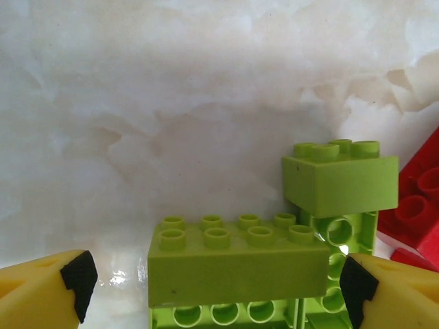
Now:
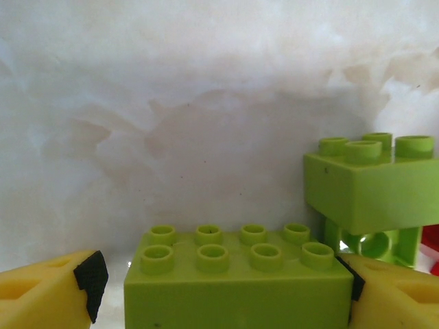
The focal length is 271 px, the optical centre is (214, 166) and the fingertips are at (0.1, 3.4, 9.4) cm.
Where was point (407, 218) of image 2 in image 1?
[360, 205]
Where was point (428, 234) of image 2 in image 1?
[383, 223]
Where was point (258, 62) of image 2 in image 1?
[243, 80]
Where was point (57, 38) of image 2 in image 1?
[80, 58]
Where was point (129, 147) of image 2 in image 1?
[136, 149]
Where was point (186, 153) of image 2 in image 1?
[184, 155]
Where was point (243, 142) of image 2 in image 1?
[231, 146]
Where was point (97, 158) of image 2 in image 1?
[109, 158]
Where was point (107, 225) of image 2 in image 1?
[116, 216]
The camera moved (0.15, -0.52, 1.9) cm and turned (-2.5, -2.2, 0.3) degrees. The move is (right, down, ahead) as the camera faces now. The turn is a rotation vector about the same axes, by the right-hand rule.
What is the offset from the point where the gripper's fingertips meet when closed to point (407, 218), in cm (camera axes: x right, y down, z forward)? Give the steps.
In image 1: (360, 205)
Lens distortion: small
Corrected for the turn = (360, 205) rotated by (2.5, 2.2, -0.3) degrees = (373, 193)
Shift in x = 373 − 407 = -34 px
Pixels from centre = 373 − 214 = 159 px
Depth = (focal length × move right − pixels from centre × move ahead) / shift = (271 × 0.15 − 159 × 1.9) / (-34) = (40.65 − 302.1) / (-34) = -261.45 / (-34) = 7.7 cm
Right of the camera = (x − centre x) × depth / focal length = (407 − 214) × 7.7 / 271 = 5.5 cm
Down from the camera = (y − centre y) × depth / focal length = (218 − 166) × 7.7 / 271 = 1.5 cm
From the fingertips = (right, down, depth) − fingertips = (5.5, 1.5, 7.7) − (0.1, 3.4, 9.4) = (5.4, -1.9, -1.7) cm
Between the fingers? no
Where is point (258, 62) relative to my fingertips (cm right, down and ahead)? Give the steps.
In image 1: (243, 80)
Lens distortion: small
Corrected for the turn = (243, 80) rotated by (2.5, 2.2, -0.3) degrees = (254, 66)
Shift in x = 254 − 258 = -4 px, too small to triangulate
Estimated depth ≈ 9.3 cm
Right of the camera = (x − centre x) × depth / focal length = (258 − 214) × 9.3 / 271 = 1.5 cm
Down from the camera = (y − centre y) × depth / focal length = (62 − 166) × 9.3 / 271 = -3.6 cm
From the fingertips = (right, down, depth) − fingertips = (1.5, -3.6, 9.3) − (0.1, 3.4, 9.4) = (1.4, -7.0, -0.1) cm
Between the fingers? no
